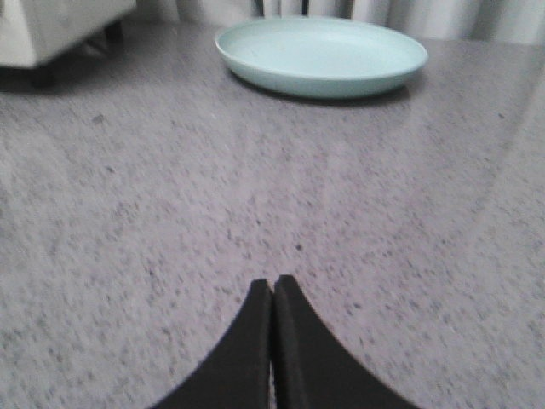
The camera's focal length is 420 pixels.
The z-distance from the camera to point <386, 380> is 15.5 cm.
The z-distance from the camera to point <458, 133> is 32.4 cm.
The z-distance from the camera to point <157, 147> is 28.3 cm.
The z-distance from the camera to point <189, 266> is 19.5 cm.
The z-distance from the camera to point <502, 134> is 32.7 cm.
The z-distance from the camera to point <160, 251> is 20.2 cm.
